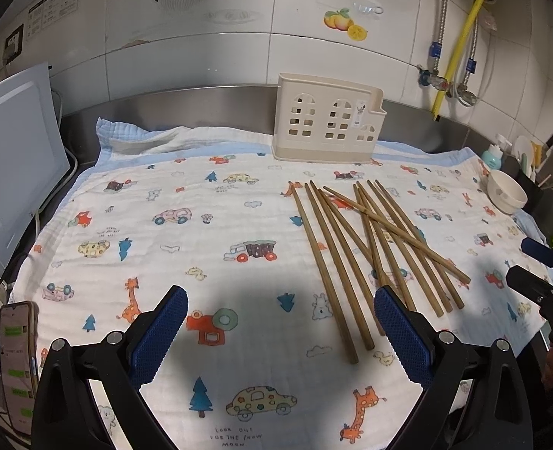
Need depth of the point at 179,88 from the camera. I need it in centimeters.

36.1

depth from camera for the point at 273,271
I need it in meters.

0.224

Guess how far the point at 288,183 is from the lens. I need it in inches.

13.3

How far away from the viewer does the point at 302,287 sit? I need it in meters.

0.213

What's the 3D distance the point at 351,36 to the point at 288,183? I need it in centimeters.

34.5

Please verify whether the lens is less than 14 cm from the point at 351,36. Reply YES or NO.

NO

